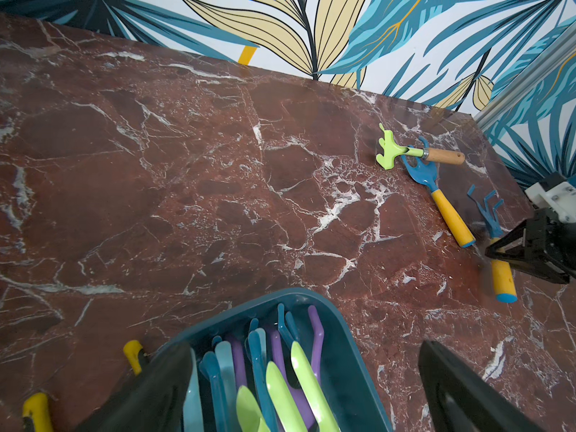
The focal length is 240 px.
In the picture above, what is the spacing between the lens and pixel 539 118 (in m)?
0.560

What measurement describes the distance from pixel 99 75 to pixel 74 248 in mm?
236

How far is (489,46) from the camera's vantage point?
503 millimetres

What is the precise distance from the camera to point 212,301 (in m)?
0.253

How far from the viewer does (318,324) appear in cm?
21.0

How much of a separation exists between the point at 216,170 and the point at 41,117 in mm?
192

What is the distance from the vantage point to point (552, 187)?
0.327 m

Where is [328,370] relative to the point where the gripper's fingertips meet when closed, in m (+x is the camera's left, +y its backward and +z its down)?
(-0.034, -0.142, 0.093)

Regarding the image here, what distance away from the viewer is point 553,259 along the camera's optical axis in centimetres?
27.8

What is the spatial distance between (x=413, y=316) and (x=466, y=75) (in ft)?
1.876

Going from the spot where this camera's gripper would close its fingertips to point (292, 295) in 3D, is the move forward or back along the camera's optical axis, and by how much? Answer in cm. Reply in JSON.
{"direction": "forward", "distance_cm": 11.7}

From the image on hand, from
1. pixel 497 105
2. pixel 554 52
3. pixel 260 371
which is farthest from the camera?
pixel 497 105

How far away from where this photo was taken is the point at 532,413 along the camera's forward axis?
11.58 inches

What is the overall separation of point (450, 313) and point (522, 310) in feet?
0.529

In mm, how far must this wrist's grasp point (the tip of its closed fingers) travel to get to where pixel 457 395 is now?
51

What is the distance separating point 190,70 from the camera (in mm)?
400

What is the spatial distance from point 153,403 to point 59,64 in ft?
1.417

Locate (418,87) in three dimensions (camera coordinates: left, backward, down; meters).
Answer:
(-0.316, -0.562, -0.290)

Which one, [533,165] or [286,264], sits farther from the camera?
[533,165]

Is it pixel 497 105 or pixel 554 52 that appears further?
pixel 497 105

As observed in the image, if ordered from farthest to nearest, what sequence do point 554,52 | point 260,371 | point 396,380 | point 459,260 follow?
point 554,52
point 459,260
point 396,380
point 260,371

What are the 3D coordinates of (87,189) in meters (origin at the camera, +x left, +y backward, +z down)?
(0.210, -0.270, -0.026)

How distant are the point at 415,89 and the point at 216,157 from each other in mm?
509

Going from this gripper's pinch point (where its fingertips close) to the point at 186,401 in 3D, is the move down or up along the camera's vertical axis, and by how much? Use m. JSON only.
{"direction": "down", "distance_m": 0.073}

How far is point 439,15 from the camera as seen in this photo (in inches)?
17.18

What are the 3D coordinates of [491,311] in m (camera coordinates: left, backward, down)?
(-0.314, -0.352, 0.139)

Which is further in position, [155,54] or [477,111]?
[477,111]
